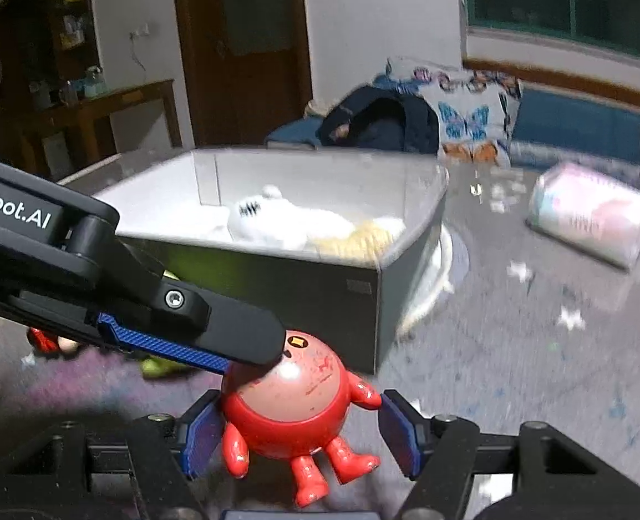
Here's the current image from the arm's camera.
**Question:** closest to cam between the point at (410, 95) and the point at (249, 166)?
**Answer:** The point at (249, 166).

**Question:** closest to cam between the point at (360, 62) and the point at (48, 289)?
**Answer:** The point at (48, 289).

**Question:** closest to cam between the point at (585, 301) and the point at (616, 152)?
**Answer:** The point at (585, 301).

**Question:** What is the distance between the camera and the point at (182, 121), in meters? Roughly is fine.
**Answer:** 2.5 meters.

